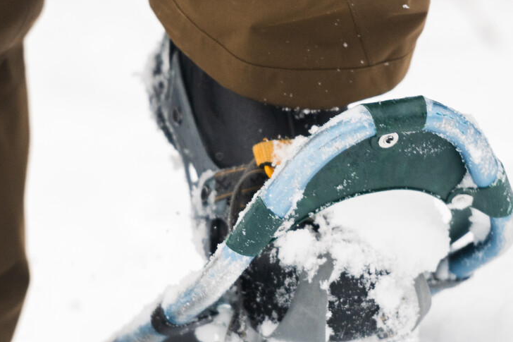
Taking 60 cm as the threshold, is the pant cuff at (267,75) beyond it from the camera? Yes.
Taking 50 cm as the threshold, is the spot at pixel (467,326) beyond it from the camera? Yes.
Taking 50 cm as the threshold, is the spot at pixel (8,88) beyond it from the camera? Yes.
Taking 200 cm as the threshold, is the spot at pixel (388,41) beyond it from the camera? No.
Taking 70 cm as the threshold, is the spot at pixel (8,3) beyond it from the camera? Yes.
